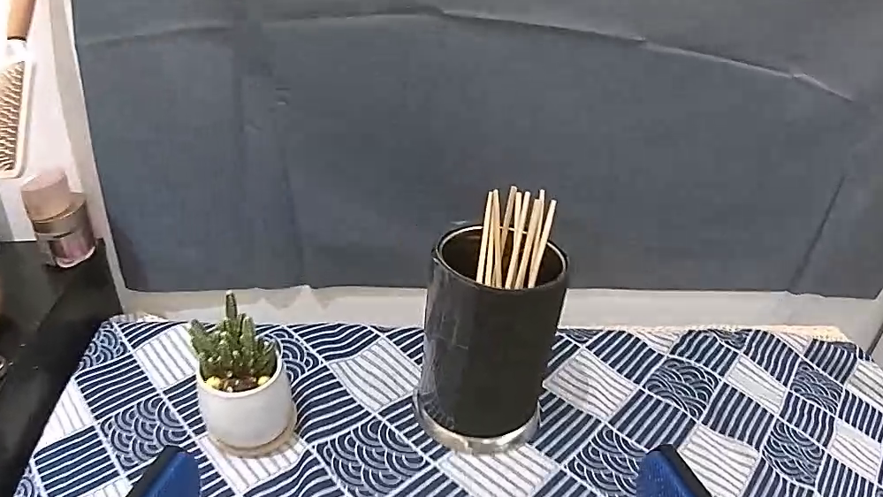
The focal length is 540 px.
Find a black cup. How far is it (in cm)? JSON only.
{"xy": [488, 339], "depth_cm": 39.0}
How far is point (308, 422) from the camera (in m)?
0.46
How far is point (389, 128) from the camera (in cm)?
52.2
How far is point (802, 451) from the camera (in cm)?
44.3
